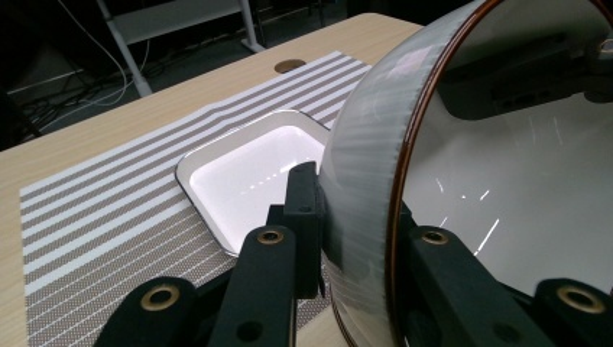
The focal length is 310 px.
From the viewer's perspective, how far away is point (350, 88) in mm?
414

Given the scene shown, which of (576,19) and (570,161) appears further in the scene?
(570,161)

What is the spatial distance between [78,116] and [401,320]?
2.029 m

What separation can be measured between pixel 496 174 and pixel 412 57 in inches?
4.08

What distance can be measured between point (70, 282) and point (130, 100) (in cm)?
174.5

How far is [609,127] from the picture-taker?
124 mm

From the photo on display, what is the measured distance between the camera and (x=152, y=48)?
196.8 centimetres

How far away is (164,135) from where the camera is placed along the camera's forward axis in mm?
381

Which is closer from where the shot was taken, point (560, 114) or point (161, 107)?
point (560, 114)

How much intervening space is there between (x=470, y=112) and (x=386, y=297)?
7.0 cm

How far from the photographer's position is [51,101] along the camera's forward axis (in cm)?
177.5

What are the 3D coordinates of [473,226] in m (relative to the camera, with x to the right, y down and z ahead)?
(0.082, 0.026, 0.153)

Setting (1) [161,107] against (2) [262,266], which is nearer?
(2) [262,266]

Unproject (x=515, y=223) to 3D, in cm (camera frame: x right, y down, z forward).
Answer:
(10.1, 2.4, 15.0)

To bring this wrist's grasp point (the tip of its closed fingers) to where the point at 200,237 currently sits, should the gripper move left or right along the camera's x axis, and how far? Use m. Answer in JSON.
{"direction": "left", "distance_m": 0.099}

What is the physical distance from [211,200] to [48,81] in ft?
6.957

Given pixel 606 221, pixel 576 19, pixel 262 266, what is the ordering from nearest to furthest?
1. pixel 262 266
2. pixel 576 19
3. pixel 606 221

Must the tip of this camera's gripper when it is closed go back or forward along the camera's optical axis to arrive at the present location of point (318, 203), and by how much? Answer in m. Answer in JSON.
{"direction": "back", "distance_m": 0.028}

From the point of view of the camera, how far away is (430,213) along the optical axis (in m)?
0.148

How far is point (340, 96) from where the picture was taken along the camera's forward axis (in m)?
0.404

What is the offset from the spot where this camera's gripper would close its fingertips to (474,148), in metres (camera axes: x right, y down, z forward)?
(0.068, -0.019, 0.030)

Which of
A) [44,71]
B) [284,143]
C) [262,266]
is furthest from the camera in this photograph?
[44,71]

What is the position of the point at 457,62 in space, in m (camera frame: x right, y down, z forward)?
(0.054, -0.039, 0.111)

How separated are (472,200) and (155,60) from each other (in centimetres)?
226.7

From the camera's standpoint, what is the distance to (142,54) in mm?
1853

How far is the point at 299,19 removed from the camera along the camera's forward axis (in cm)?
245.7

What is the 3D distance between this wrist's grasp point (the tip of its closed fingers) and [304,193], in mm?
28
